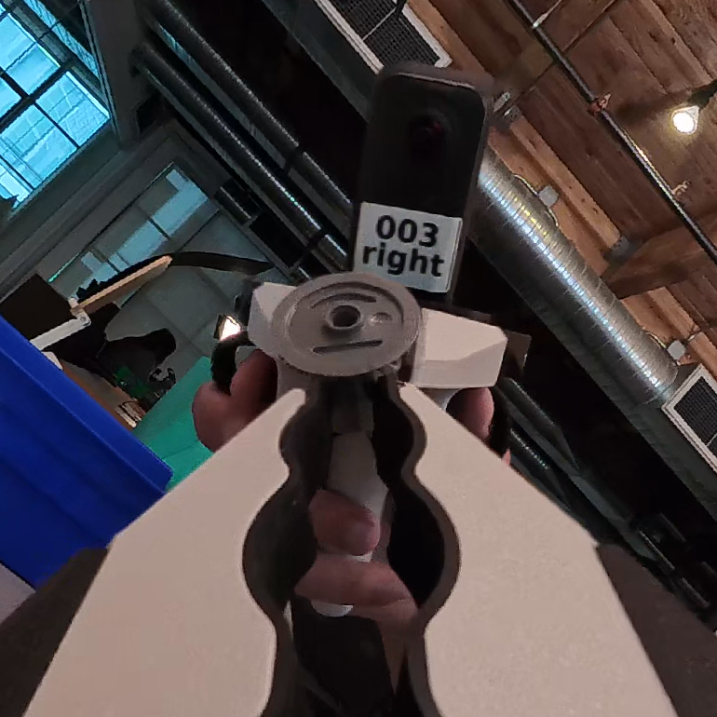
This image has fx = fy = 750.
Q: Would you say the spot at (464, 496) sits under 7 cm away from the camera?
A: Nope
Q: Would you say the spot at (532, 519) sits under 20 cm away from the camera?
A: Yep
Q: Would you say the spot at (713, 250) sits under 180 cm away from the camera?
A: Nope
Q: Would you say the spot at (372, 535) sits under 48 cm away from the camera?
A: Yep
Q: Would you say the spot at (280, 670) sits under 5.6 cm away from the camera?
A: Nope
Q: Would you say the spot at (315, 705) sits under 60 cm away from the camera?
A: Yep
